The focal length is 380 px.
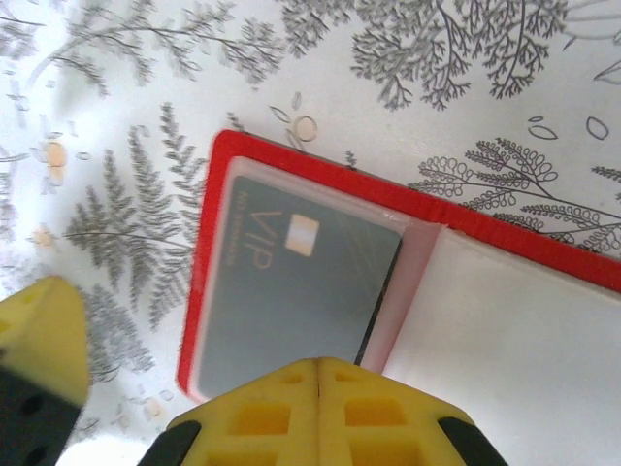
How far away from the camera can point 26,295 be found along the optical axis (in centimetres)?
11.7

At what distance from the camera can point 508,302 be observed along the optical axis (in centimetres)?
9.7

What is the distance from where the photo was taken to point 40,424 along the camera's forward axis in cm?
10.7

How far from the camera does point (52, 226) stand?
180 mm

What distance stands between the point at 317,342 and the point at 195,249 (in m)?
0.059

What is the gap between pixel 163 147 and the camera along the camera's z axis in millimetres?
139

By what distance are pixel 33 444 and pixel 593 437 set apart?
15.1 centimetres

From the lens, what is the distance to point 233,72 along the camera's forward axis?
0.395 ft

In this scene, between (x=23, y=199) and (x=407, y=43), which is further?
(x=23, y=199)

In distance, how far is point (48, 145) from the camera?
17.0cm

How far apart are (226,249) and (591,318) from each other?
0.102 metres

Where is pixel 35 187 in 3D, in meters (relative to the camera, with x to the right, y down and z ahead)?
(-0.134, -0.022, 0.180)

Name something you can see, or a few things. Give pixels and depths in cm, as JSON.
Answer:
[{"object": "grey card", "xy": [282, 292], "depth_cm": 11.7}]

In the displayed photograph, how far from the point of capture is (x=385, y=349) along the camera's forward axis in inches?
4.29

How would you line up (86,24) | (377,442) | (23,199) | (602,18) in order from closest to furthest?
(377,442) < (602,18) < (86,24) < (23,199)

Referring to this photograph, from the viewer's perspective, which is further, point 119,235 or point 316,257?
point 119,235

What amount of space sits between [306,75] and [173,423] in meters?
0.093

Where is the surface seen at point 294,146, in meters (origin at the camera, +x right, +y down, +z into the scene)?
(-0.006, -0.026, 0.116)
